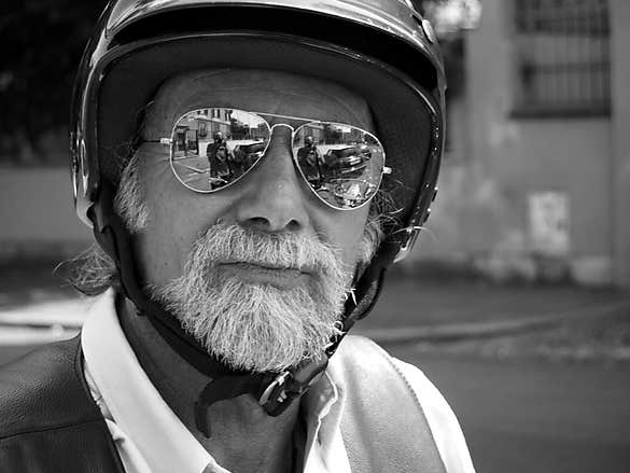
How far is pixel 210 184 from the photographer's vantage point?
1742 millimetres

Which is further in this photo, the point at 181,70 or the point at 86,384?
the point at 181,70

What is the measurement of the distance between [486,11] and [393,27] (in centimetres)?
1309

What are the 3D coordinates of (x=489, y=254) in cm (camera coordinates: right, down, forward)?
(234, 25, 1440)

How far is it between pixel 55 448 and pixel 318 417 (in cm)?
47

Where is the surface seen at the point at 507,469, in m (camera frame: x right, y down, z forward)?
(1.00, 1.22, 5.58)

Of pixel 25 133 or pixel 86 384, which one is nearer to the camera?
pixel 86 384

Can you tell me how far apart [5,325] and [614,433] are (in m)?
7.97

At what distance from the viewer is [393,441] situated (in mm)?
1735

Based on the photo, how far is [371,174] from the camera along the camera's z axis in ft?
6.15

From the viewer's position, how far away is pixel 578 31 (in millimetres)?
14361

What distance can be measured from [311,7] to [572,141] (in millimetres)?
12663

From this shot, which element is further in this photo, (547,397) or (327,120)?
(547,397)

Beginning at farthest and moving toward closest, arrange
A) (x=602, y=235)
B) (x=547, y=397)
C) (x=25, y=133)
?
(x=25, y=133)
(x=602, y=235)
(x=547, y=397)

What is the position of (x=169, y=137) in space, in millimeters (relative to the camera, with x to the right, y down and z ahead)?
(-247, -169, 1792)

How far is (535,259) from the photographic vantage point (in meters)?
14.0

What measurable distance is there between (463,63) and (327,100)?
43.3 ft

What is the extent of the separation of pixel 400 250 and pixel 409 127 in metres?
0.25

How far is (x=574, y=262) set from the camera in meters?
13.8

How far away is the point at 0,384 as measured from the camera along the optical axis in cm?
145

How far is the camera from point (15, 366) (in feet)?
5.01

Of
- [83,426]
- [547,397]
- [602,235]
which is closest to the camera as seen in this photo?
[83,426]

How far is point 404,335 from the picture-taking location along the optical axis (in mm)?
10603
